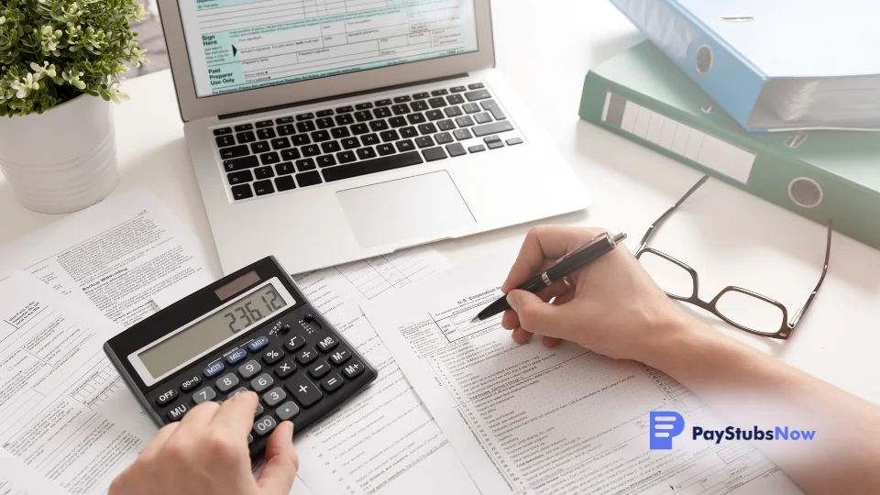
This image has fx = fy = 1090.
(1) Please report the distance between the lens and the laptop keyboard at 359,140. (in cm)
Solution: 96.6 centimetres
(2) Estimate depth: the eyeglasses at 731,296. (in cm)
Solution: 84.4 centimetres
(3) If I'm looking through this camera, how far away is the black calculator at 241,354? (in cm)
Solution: 76.2 centimetres
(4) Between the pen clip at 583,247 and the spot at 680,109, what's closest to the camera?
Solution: The pen clip at 583,247
